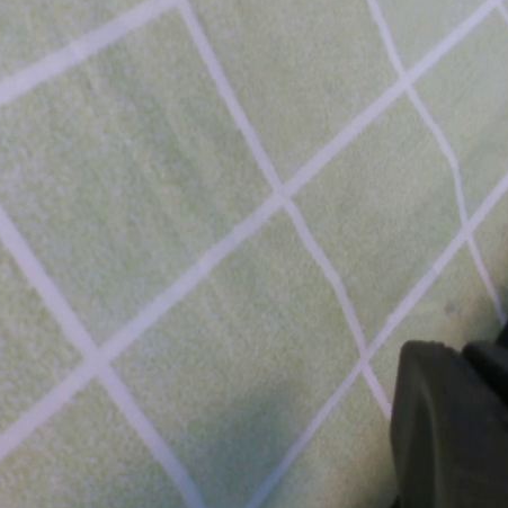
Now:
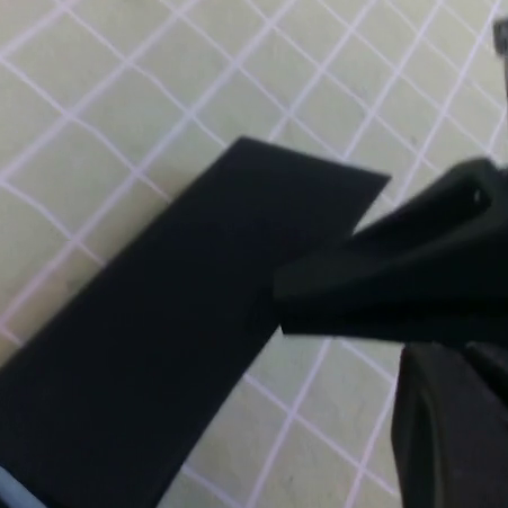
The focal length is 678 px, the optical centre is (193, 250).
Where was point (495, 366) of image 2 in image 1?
on the gripper
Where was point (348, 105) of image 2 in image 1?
out of view
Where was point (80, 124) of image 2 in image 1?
[499, 34]
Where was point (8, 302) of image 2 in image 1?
[383, 321]
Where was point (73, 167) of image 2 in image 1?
[483, 105]
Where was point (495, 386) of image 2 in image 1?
on the gripper
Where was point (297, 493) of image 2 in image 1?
out of view
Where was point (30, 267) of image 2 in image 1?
[416, 265]
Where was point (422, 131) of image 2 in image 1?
out of view
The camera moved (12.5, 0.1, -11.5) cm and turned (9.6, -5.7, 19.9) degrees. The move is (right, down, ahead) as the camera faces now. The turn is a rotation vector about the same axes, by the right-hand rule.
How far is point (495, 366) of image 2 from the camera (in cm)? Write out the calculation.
Match in image 1: it moves with the camera, so can't triangulate
Depth ≈ 10.1 cm
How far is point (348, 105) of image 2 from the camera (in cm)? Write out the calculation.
Match in image 1: out of view, so can't triangulate
Depth ≈ 38.1 cm
